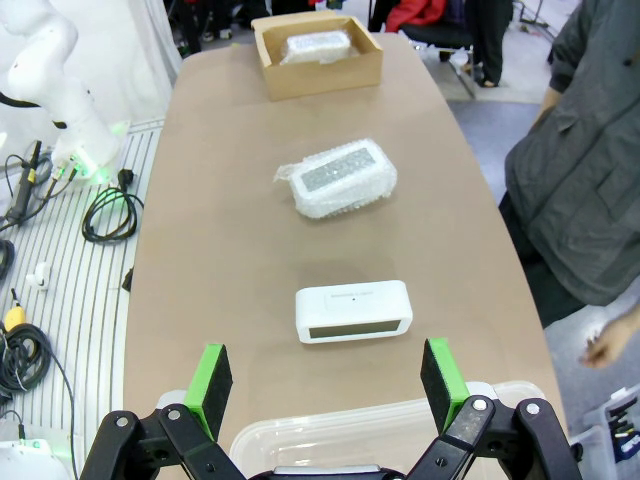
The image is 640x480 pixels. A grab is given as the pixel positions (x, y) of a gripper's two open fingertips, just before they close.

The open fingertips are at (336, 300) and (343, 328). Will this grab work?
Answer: No

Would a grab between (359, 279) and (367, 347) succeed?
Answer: Yes

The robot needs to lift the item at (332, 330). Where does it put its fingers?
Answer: [[341, 282], [360, 346]]

